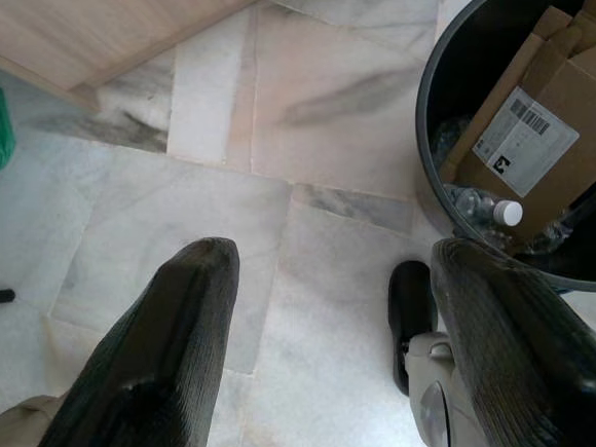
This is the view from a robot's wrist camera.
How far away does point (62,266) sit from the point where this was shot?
75.6 centimeters
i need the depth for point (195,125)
73.4 centimeters
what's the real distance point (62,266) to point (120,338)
80.1 centimeters
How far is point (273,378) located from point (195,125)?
44.4 centimeters
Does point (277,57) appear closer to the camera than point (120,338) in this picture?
no
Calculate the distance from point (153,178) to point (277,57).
30.5 centimeters
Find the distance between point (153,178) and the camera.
74.0 centimeters
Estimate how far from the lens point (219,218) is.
70.9 centimeters
